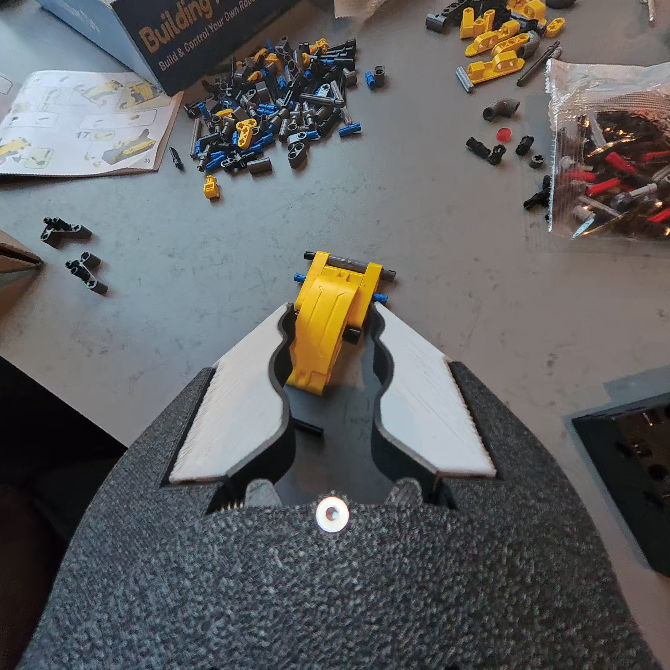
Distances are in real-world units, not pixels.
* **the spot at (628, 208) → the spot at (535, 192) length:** 4.3 centimeters.
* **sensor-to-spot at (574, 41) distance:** 19.9 centimeters.
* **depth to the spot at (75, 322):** 18.4 centimeters.
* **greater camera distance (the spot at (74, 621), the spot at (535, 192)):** The spot at (535, 192).
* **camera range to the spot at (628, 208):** 14.5 centimeters.
